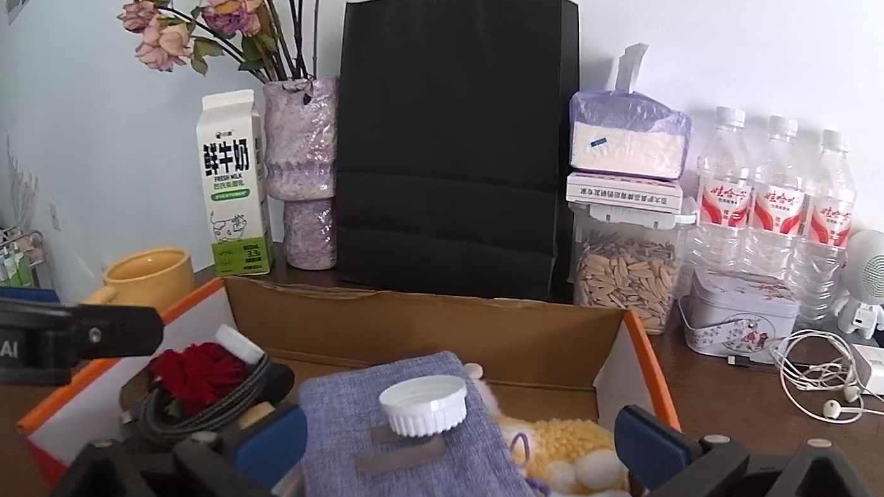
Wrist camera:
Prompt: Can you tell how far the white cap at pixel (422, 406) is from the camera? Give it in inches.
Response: around 8.1 in

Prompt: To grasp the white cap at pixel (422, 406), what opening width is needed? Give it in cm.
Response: around 3.8 cm

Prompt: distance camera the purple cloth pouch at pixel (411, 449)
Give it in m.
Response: around 0.206 m

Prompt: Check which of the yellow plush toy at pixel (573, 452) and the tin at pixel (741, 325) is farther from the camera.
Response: the tin

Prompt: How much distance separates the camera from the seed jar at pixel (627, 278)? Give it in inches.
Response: around 16.6 in

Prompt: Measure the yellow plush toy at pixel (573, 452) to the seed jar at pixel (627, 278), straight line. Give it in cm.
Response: around 25.0 cm

